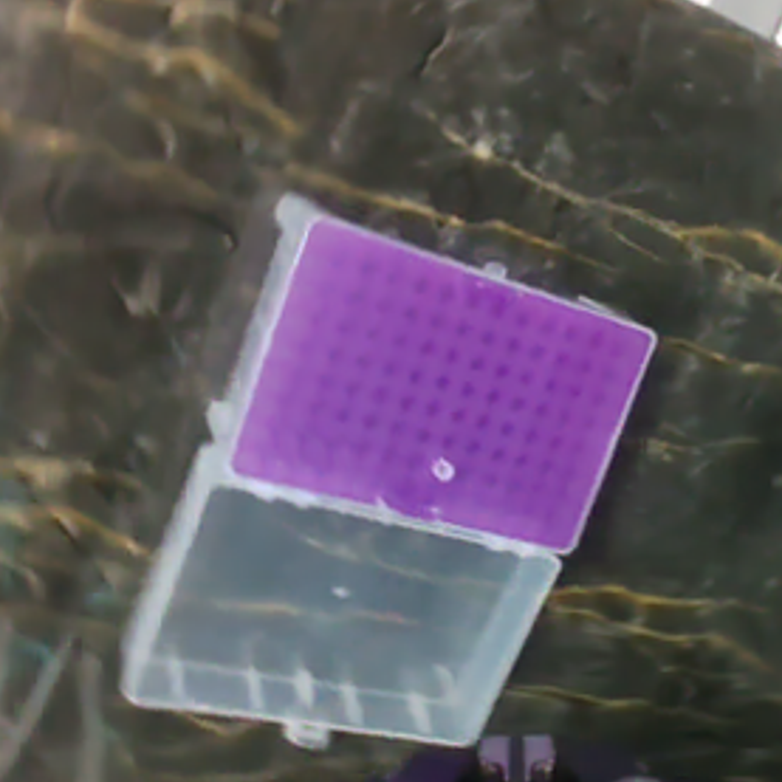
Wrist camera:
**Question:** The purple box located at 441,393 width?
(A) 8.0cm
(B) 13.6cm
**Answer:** A

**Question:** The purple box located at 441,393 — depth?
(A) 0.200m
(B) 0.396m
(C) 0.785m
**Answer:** B

